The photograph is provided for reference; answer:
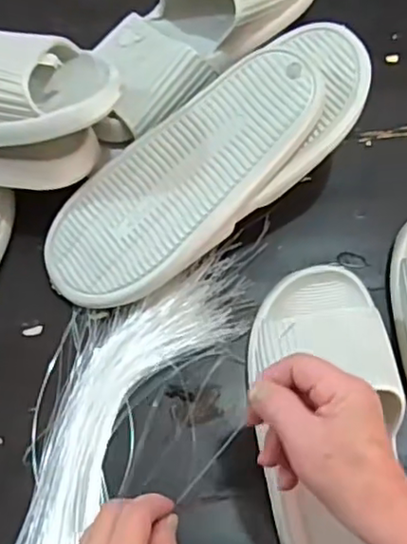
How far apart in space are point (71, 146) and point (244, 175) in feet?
0.461

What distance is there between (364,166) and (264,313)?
0.612 feet

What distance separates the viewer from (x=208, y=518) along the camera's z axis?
17.93 inches

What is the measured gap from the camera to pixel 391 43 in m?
0.649

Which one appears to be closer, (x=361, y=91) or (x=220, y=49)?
(x=361, y=91)

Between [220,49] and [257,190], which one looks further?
[220,49]

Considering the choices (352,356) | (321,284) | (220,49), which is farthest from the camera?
(220,49)

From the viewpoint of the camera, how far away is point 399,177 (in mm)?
584

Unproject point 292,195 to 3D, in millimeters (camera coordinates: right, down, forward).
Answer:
(82, -70, 577)

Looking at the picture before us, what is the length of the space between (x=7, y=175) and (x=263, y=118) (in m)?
0.210

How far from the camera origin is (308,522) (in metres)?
0.434

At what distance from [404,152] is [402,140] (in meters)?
0.012

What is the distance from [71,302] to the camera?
1.716 ft

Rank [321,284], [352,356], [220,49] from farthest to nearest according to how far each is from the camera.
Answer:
[220,49] > [321,284] > [352,356]

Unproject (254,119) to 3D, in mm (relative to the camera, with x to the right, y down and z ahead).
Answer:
(40, -117, 486)

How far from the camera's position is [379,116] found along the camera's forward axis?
630 millimetres

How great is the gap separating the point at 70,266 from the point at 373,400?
0.890 feet

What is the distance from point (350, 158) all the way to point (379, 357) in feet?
0.708

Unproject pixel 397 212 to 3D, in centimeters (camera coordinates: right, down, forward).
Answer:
(17.7, -5.5, 57.3)

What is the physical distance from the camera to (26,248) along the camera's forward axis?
1.813ft

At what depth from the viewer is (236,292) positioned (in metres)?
0.532

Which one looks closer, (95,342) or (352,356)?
(352,356)

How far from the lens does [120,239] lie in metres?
0.506
